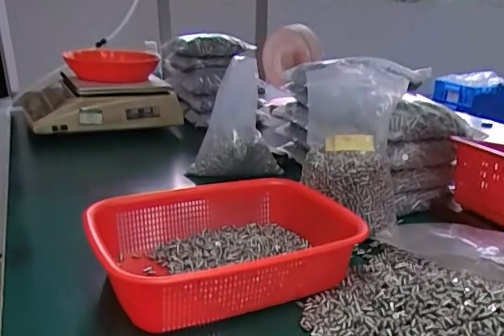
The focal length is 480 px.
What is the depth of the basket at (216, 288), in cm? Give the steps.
Edges: (102, 268), (368, 229)
Actual size: about 30.9 cm
Apparent size = sqrt((368 - 102)^2 + (268 - 229)^2) = 269 px
Distance from the camera = focal length * actual size / apparent size = 480 * 30.9 / 269 = 55.1 cm
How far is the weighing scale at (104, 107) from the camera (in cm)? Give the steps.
Edges: (13, 104), (176, 95)
Actual size: about 38.9 cm
Apparent size = sqrt((176 - 13)^2 + (104 - 95)^2) = 163 px
Distance from the camera = focal length * actual size / apparent size = 480 * 38.9 / 163 = 114.6 cm
